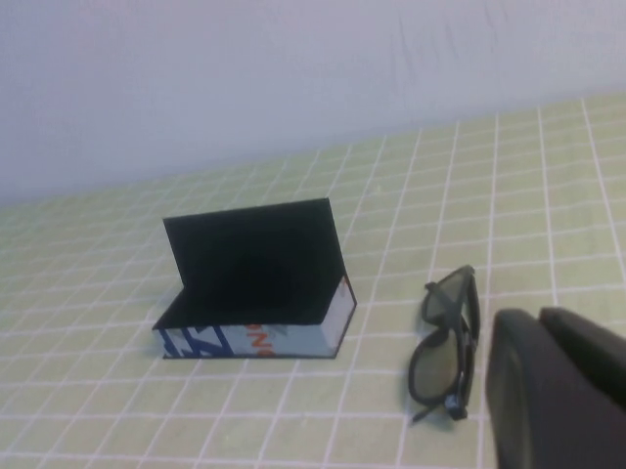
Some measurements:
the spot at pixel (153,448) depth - 45 centimeters
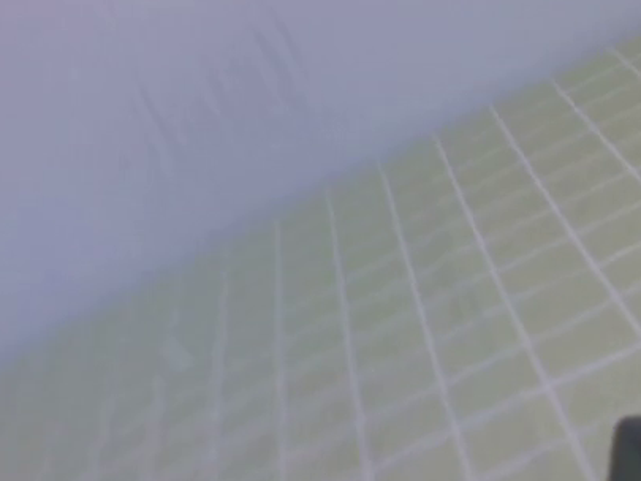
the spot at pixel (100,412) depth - 70 centimeters
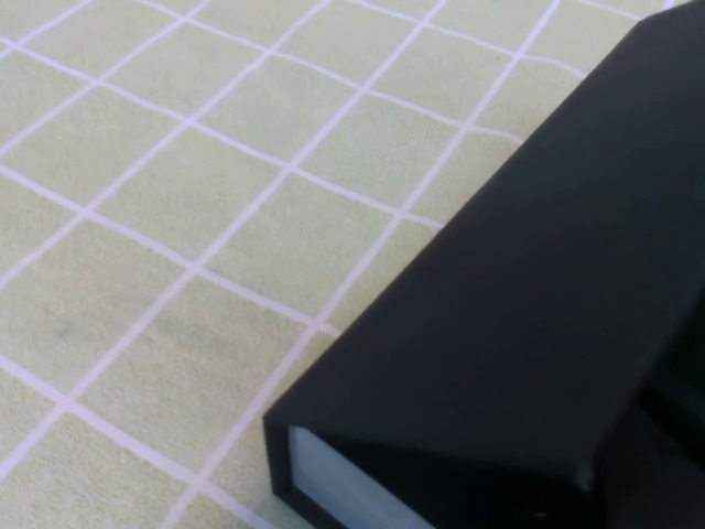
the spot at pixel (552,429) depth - 9 centimeters
